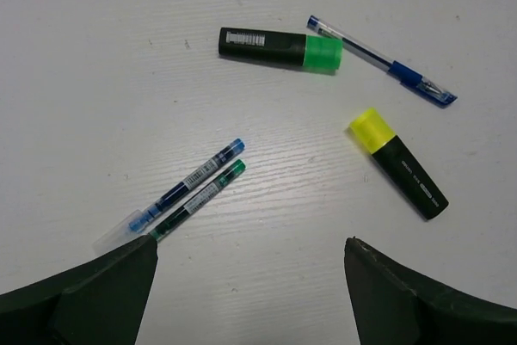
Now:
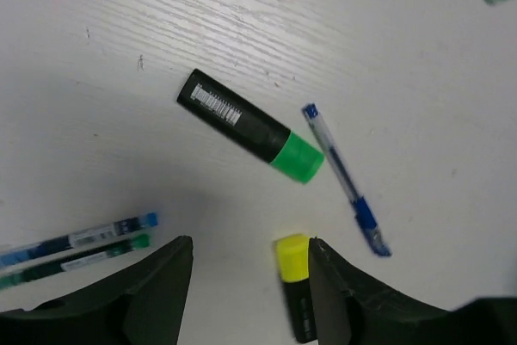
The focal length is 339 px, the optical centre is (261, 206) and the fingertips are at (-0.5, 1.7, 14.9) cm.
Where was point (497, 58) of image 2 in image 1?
out of view
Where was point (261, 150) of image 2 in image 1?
[291, 57]
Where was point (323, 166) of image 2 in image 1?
[347, 56]
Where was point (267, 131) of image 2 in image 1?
[288, 38]
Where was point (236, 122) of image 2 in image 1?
[264, 42]
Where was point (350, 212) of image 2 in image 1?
[393, 80]
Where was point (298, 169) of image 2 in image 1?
[326, 60]
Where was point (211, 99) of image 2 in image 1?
[240, 36]
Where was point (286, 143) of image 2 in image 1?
[306, 44]
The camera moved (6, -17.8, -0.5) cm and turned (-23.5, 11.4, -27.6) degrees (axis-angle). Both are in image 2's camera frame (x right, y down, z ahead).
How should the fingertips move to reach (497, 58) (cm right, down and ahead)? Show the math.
In image 1: out of view, so can't triangulate
Estimated depth ≈ 25.7 cm
Right of the camera ≈ 18.2 cm
Down from the camera ≈ -11.3 cm
Offset = (right, down, depth) - fingertips = (18.2, -11.3, 25.7) - (-0.5, 1.7, 14.9) = (18.7, -13.0, 10.8) cm
Between the fingers? no
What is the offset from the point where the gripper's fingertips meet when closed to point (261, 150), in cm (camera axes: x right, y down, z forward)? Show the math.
In image 1: (291, 57)
Lens distortion: small
Without the rotation = (291, 57) rotated by (23.5, -11.4, 27.6) degrees = (349, -119)
Disparity in y = -119 - 150 = -269 px
Pixels from centre = -119 - 206 = -325 px
Depth = (focal length × move down - pixels from centre × move ahead) / disparity = (339 × (-17.8) - (-325) × (-0.5)) / (-269) = (-6034.2 - 162.5) / (-269) = -6196.7 / (-269) = 23.0 cm
Right of the camera = (x - centre x) × depth / focal length = (261 - 261) × 23.0 / 339 = 0.0 cm
Down from the camera = (y - centre y) × depth / focal length = (150 - 206) × 23.0 / 339 = -3.8 cm
Offset = (right, down, depth) - fingertips = (0.0, -3.8, 23.0) - (-0.5, 1.7, 14.9) = (0.5, -5.5, 8.1) cm
Between the fingers? no
